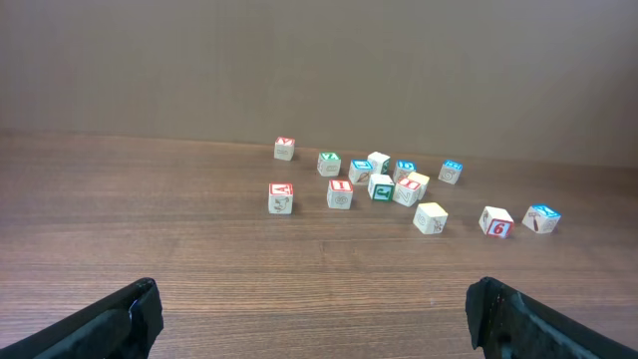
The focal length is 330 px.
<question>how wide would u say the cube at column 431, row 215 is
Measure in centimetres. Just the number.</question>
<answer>4.0</answer>
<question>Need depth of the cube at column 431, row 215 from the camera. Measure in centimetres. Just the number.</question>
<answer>41.9</answer>
